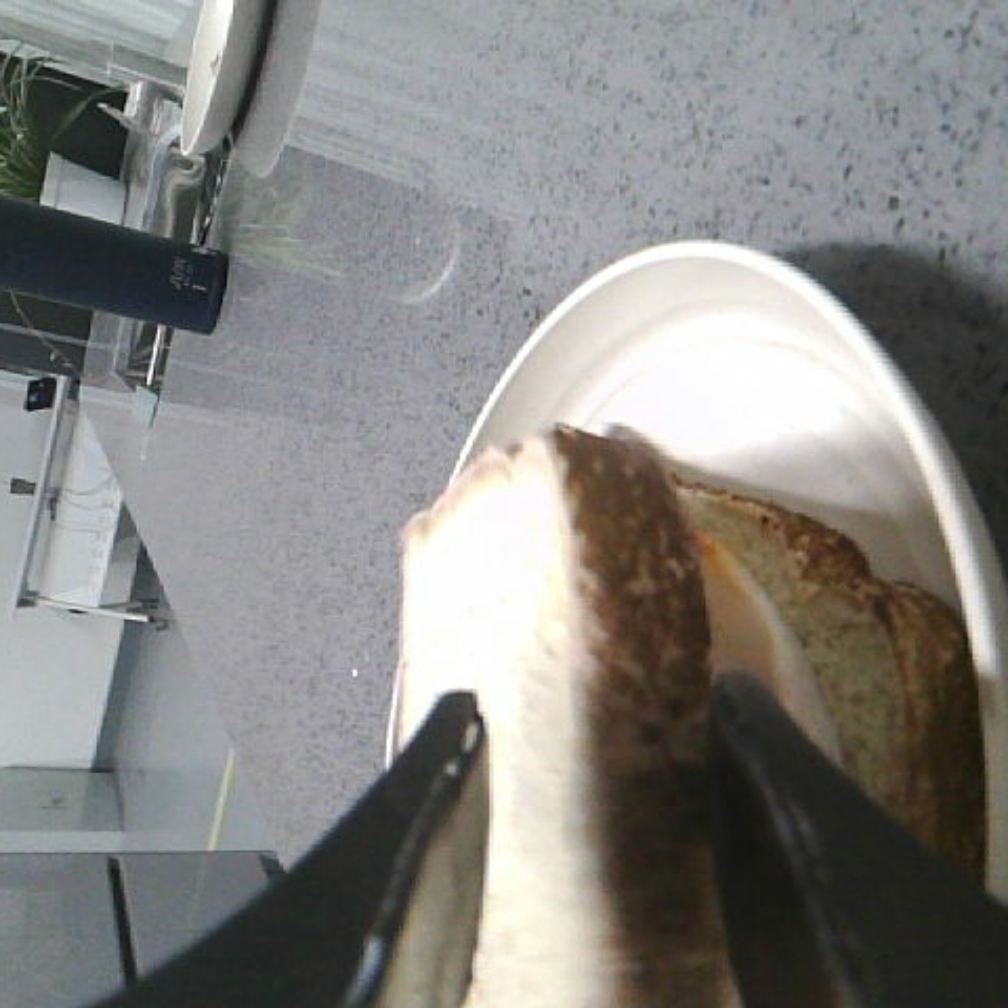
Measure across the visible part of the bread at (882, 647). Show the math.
Real span: about 2.1 cm
Endpoints: (822, 685), (946, 607)
Span in pixels = sqrt((946 - 822)^2 + (685 - 607)^2) = 146 px
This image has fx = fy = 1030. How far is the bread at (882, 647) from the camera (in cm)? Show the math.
Distance = focal length * real span / span in pixels = 1030 * 2.1 / 146 = 14.8 cm
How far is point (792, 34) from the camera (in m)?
0.23
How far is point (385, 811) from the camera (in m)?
0.09
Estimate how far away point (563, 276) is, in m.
0.31
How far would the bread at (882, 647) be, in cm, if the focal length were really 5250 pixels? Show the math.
Distance = focal length * real span / span in pixels = 5250 * 2.1 / 146 = 75.5 cm
